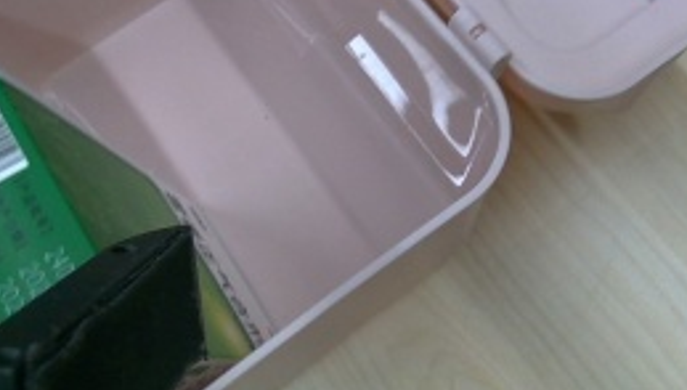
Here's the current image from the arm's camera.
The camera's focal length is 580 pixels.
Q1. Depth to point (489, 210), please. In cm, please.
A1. Approx. 27.6 centimeters

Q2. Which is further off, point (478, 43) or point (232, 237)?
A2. Point (232, 237)

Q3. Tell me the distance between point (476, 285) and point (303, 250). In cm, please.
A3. Approx. 8.5 centimeters

